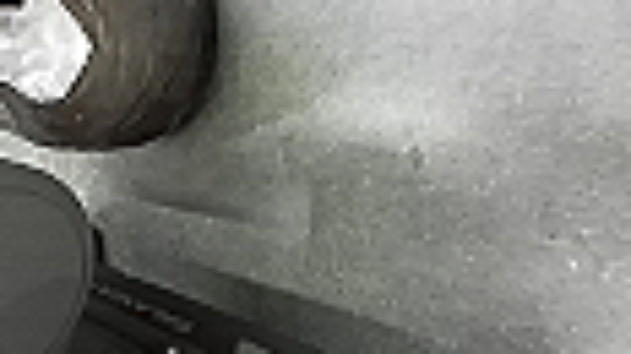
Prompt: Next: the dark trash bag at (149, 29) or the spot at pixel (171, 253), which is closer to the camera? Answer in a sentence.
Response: Looking at the dark trash bag at (149, 29) and the spot at pixel (171, 253), the camera sits closer to the dark trash bag at (149, 29).

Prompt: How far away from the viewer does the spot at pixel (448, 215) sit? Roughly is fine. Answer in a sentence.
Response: The spot at pixel (448, 215) lies at roughly 0.46 m from the camera.

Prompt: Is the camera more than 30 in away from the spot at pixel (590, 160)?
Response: Nope.

